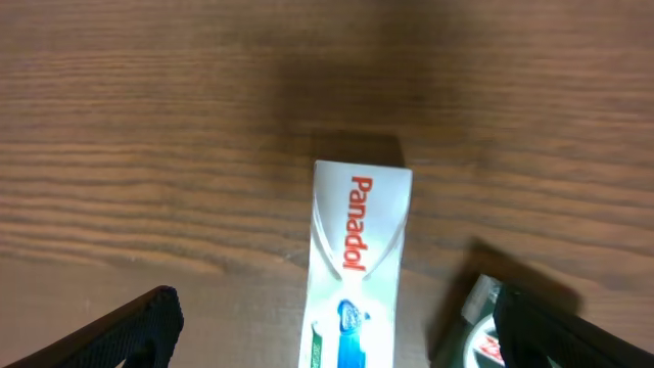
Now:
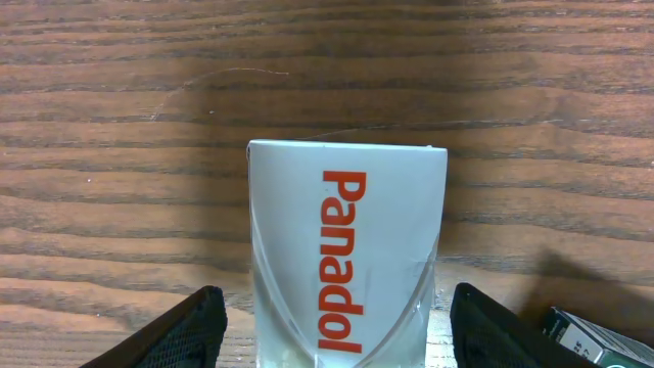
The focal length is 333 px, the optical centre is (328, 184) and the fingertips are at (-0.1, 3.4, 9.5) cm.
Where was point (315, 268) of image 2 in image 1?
[344, 224]
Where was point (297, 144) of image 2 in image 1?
[340, 163]
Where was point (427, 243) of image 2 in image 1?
[400, 215]
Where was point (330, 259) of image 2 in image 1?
[352, 220]
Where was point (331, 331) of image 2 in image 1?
[350, 258]
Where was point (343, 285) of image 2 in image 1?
[358, 234]
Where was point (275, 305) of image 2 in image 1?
[322, 243]
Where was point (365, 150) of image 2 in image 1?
[373, 168]
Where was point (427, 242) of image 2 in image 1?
[400, 215]
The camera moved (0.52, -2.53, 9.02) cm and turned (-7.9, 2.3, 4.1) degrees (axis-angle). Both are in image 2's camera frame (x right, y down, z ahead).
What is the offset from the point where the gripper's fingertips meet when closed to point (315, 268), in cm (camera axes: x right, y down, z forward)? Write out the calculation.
Same point in image 1: (344, 224)
Lens distortion: small
Corrected for the turn = (344, 224) rotated by (7.9, -2.3, -4.1) degrees = (332, 177)
Disparity in y = 177 - 268 = -91 px
Pixels from centre = 177 - 184 = -7 px
Depth = (focal length * move down - pixels from centre * move ahead) / disparity = (333 * (-2.53) - (-7) * 9.02) / (-91) = (-842.49 - (-63.14)) / (-91) = -779.35 / (-91) = 8.6 cm
Right of the camera = (x - centre x) * depth / focal length = (315 - 328) * 8.6 / 333 = -0.3 cm
Down from the camera = (y - centre y) * depth / focal length = (268 - 184) * 8.6 / 333 = 2.2 cm
Offset = (right, down, depth) - fingertips = (-0.3, 2.2, 8.6) - (-0.1, 3.4, 9.5) = (-0.2, -1.2, -0.9) cm
Is that point where the fingertips would close? maybe
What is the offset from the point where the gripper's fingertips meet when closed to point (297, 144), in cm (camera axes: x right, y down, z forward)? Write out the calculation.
Same point in image 1: (340, 163)
Lens distortion: small, but the shift is too small to rely on once the turn is undone
Depth ≈ 8.4 cm
Right of the camera = (x - centre x) * depth / focal length = (297 - 328) * 8.4 / 333 = -0.8 cm
Down from the camera = (y - centre y) * depth / focal length = (144 - 184) * 8.4 / 333 = -1.0 cm
Offset = (right, down, depth) - fingertips = (-0.8, -1.0, 8.4) - (-0.1, 3.4, 9.5) = (-0.7, -4.4, -1.1) cm
Is that point where the fingertips would close? no
